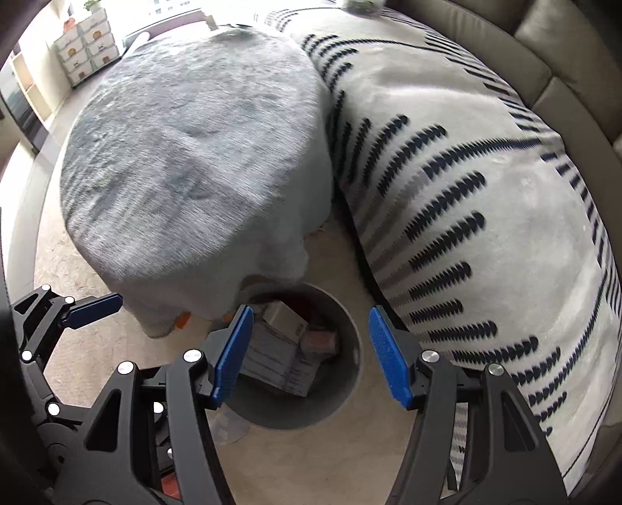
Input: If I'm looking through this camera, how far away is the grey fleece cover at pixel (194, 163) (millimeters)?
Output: 232 millimeters
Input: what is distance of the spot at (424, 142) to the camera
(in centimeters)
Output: 29.3 centimeters
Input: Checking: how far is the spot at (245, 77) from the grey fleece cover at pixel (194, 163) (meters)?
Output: 0.206 meters
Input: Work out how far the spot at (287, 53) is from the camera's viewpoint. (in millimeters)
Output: 355 millimeters
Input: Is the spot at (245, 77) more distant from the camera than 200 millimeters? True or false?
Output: True
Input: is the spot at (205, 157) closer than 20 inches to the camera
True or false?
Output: True
